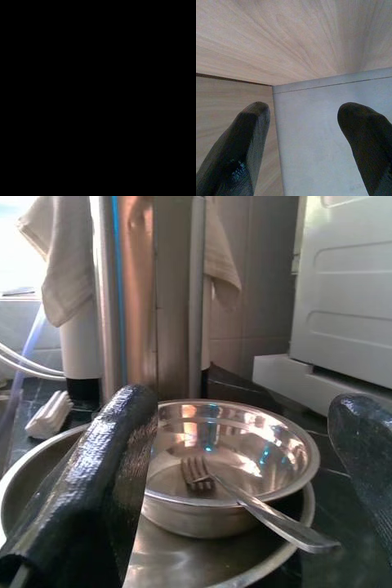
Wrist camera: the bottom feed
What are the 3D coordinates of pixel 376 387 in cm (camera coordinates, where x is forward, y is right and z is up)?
(41.5, 23.3, 0.6)

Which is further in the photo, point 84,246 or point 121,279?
point 84,246

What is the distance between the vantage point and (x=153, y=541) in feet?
0.661

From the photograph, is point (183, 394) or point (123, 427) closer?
point (123, 427)

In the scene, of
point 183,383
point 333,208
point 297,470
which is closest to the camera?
point 297,470

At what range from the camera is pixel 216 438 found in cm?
26.9

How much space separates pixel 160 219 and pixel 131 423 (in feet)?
0.901

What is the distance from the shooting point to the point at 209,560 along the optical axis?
7.38 inches

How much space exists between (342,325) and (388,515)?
40.7 cm

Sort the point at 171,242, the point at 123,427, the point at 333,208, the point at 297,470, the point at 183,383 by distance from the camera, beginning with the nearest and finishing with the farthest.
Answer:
the point at 123,427 → the point at 297,470 → the point at 171,242 → the point at 183,383 → the point at 333,208

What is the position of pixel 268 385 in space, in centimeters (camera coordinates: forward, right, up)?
(58.0, 13.1, 1.1)

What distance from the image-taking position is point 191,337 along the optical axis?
343 millimetres

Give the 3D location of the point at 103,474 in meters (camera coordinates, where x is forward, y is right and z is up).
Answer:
(0.060, -0.017, -0.015)

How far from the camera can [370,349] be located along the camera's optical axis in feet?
1.311

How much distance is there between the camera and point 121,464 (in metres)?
0.065

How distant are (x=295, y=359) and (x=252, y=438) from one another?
0.310 m

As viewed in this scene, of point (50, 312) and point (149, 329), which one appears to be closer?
point (149, 329)

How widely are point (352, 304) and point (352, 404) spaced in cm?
38.1

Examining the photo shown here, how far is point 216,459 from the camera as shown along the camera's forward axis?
0.859 ft

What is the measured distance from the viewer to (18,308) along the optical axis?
48.2 centimetres

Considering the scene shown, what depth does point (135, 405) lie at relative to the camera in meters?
0.083

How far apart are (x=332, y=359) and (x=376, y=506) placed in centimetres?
41.3

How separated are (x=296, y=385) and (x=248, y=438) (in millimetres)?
290
